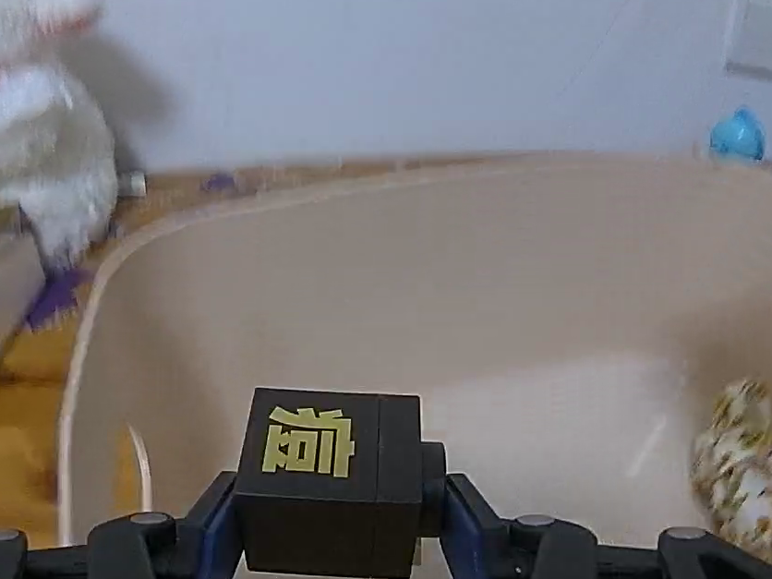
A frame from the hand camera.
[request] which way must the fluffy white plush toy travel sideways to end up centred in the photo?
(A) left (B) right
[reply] B
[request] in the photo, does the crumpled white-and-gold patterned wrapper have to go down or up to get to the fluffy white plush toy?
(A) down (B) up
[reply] B
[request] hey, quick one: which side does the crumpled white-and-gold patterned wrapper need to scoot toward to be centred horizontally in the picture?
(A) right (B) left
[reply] B
